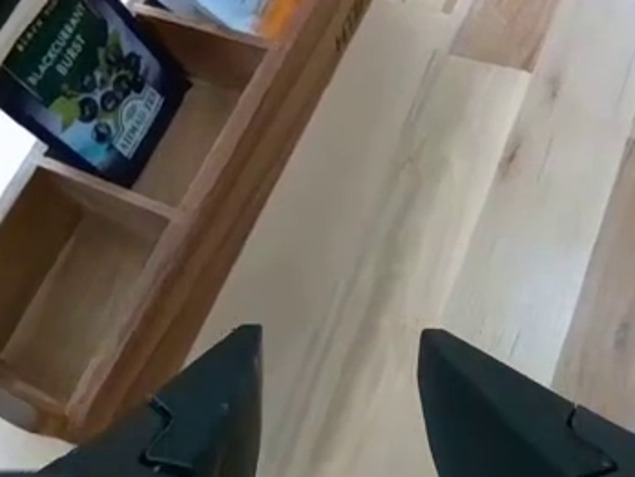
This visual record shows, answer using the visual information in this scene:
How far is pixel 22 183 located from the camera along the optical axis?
22.2 cm

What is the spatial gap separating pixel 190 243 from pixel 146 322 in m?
0.032

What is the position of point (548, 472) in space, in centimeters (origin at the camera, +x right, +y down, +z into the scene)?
(2.5, 2.5, 6.3)

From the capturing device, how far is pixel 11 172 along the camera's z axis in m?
0.284

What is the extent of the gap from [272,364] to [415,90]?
136mm

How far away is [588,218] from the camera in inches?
9.20

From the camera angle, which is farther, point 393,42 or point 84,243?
point 393,42

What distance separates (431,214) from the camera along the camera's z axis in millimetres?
245

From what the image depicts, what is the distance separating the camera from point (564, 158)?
0.805ft

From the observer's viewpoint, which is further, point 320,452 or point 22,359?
point 22,359

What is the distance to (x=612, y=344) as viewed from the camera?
8.44 inches

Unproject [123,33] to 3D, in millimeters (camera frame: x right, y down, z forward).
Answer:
(-77, -81, 234)

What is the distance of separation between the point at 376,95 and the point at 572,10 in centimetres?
9.6

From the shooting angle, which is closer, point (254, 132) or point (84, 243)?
point (254, 132)

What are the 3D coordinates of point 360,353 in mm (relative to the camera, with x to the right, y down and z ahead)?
(16, 44, 227)

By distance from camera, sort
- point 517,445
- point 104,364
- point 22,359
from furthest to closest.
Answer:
point 22,359 → point 104,364 → point 517,445

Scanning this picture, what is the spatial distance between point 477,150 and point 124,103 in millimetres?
149

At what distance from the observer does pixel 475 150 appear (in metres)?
0.253

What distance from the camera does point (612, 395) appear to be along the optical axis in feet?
0.682

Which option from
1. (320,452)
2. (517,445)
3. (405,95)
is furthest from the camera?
(405,95)

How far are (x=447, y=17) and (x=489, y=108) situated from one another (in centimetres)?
5.4

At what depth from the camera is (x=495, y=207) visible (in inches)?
9.51

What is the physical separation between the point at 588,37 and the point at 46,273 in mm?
258
